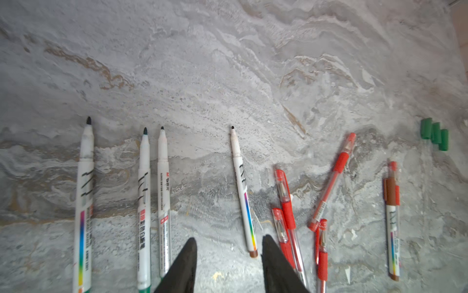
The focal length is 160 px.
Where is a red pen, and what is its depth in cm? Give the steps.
Pixel: (346, 150)
Edge pixels: (311, 230), (354, 133)
Apparent size = √((354 − 311)² + (230 − 133)²) = 106 px
True size ≈ 14.6 cm
Distance = focal length × true size ÷ apparent size = 160 × 14.6 ÷ 106 = 22.0 cm
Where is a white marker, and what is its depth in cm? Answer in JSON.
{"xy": [143, 265], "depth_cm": 13.5}
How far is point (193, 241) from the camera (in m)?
0.089
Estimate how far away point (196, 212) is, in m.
0.163
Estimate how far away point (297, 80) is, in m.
0.226
